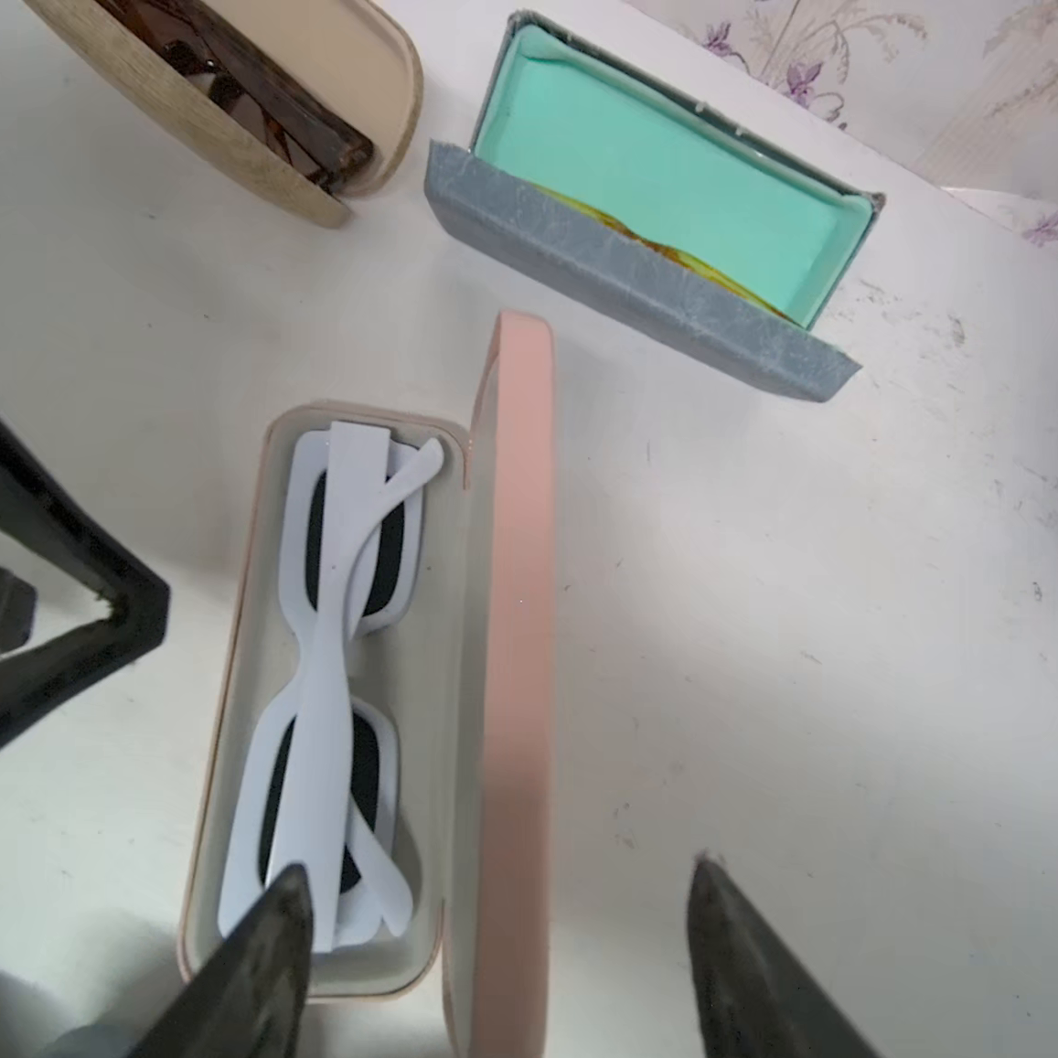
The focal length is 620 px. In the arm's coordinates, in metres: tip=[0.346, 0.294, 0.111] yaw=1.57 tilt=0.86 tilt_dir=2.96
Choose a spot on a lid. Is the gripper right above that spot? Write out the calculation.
Lid: pixel (336, 43)
Where the gripper would land: (467, 883)
Error right in the picture ≈ -0.051 m
Error up in the picture ≈ 0.275 m
Picture right, in the arm's axes = (cos(yaw), sin(yaw)) = (cos(1.57), sin(1.57)) = (0.001, 1.000)
Picture up, in the arm's axes = (-sin(yaw), cos(yaw)) = (-1.000, 0.001)
Move = error right · picture right + error up · picture up = -0.051 · (0.001, 1.000) + 0.275 · (-1.000, 0.001) = (-0.275, -0.051) m
Target = tip + move = (0.346, 0.294) + (-0.275, -0.051) = (0.071, 0.243) m
Distance to move = √((-0.275)² + (-0.051)²) = 0.280 m
Lined up (within 0.02 m)? 0.280 ≥ 0.02, so no
